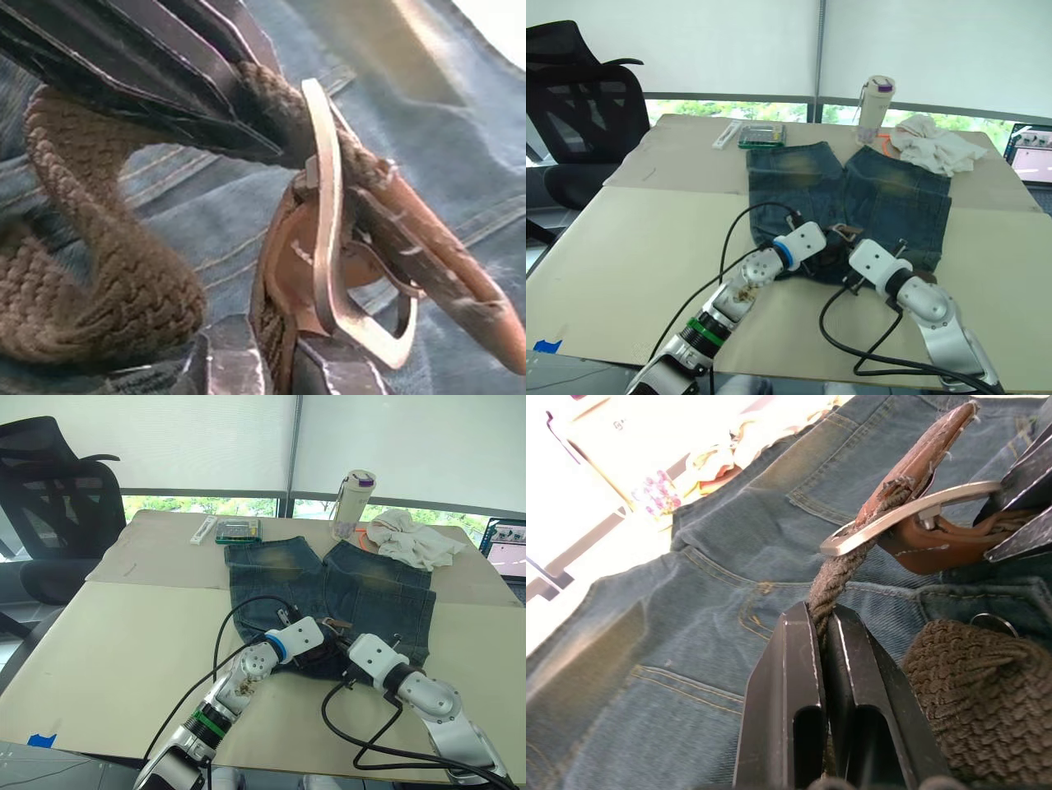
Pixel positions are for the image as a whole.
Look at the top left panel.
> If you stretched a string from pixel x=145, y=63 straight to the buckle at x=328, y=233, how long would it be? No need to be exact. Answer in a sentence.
Measured in 3D, the distance from pixel x=145, y=63 to the buckle at x=328, y=233 is 2 in.
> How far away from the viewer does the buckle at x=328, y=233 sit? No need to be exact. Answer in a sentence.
The camera sees the buckle at x=328, y=233 at a depth of 4 in.
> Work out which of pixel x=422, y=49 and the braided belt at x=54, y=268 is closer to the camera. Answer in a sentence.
Of pixel x=422, y=49 and the braided belt at x=54, y=268, the shallower in depth is the braided belt at x=54, y=268.
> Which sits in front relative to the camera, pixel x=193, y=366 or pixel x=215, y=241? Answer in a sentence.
Pixel x=193, y=366 and pixel x=215, y=241 differ in depth, and the closer of them is pixel x=193, y=366.
